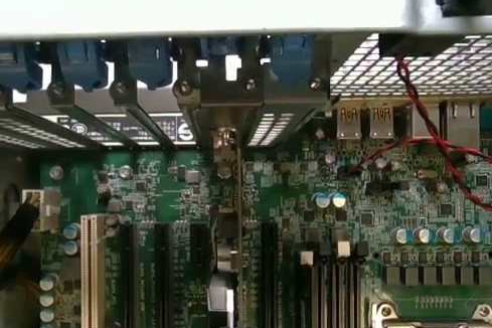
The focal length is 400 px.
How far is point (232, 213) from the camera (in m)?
0.173
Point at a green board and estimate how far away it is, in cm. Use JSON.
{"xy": [360, 218], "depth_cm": 23.1}
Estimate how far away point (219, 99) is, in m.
0.124
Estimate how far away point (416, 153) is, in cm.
23.0
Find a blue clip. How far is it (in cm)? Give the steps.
Location: (149, 57)
Edge pixels: (129, 65), (170, 62)
Span in pixels = √((170 - 129)² + (65 - 62)²) = 41 px
Actual span ≈ 1.2 cm
Distance from the camera = focal length × actual span / span in pixels = 400 × 1.2 / 41 = 11.7 cm
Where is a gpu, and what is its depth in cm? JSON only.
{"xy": [227, 249], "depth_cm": 17.1}
